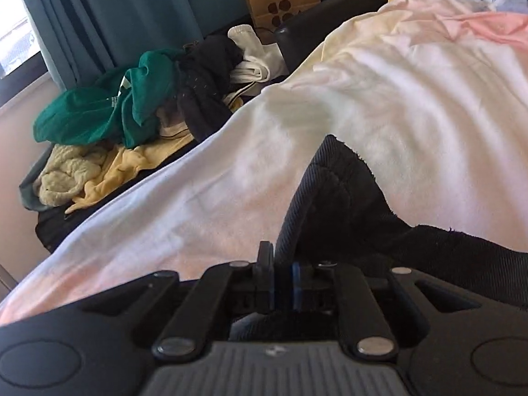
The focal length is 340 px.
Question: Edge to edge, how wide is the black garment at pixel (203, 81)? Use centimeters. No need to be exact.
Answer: 15 centimeters.

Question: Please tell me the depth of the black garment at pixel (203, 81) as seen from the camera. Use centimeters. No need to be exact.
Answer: 94 centimeters.

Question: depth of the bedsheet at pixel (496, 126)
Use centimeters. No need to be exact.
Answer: 23 centimeters.

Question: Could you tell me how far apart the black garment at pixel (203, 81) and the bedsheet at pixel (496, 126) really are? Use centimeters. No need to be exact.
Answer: 84 centimeters.

